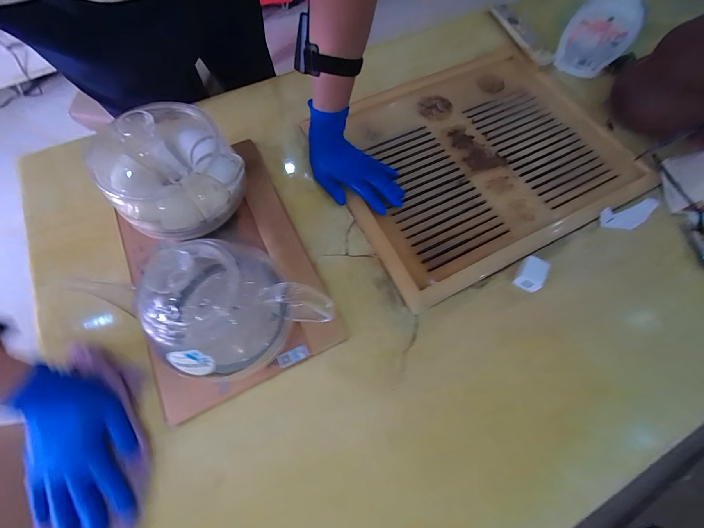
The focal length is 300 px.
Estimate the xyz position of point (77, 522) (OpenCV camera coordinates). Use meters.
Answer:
(-0.275, 0.259, 0.305)

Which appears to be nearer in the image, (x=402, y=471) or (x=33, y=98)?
(x=402, y=471)

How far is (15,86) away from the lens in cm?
124.5

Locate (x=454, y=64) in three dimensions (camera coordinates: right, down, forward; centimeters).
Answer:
(20.6, -40.1, 61.4)

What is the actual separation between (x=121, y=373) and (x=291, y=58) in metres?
1.609

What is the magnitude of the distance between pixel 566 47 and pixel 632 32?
0.299 ft

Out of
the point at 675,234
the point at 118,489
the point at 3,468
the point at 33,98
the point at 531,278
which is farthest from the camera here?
the point at 33,98

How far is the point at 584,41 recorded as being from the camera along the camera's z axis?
53.2cm

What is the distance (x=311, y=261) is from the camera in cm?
42.6

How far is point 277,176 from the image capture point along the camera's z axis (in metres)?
0.487

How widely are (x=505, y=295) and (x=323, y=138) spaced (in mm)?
353

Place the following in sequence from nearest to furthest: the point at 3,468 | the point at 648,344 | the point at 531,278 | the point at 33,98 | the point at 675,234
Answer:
the point at 531,278 → the point at 675,234 → the point at 648,344 → the point at 3,468 → the point at 33,98

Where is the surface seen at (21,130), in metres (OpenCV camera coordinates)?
(-1.384, -0.558, 1.273)

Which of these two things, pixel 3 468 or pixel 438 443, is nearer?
pixel 438 443

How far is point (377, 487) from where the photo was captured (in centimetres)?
34.2

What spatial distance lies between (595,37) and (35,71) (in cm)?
186.2

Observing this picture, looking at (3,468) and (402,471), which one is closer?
(402,471)

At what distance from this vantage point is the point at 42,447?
314 mm

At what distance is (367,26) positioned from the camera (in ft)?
1.218

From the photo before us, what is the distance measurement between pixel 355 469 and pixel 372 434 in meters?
0.043

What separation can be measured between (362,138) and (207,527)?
0.574 meters

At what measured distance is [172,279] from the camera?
0.249m

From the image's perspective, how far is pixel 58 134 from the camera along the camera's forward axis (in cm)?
133.1
